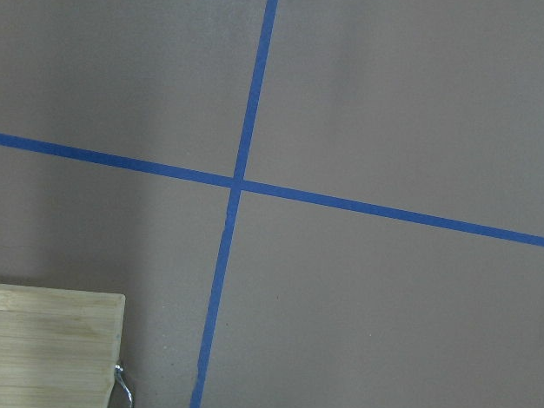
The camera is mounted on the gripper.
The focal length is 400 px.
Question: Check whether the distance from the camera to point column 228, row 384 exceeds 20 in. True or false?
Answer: false

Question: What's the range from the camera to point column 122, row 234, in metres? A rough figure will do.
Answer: 0.37 m

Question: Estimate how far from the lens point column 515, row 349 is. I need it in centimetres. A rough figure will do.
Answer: 44 cm

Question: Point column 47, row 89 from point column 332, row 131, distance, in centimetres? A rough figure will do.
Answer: 26 cm

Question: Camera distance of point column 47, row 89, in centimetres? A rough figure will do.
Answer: 35 cm

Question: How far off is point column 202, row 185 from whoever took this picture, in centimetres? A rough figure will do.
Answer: 38 cm

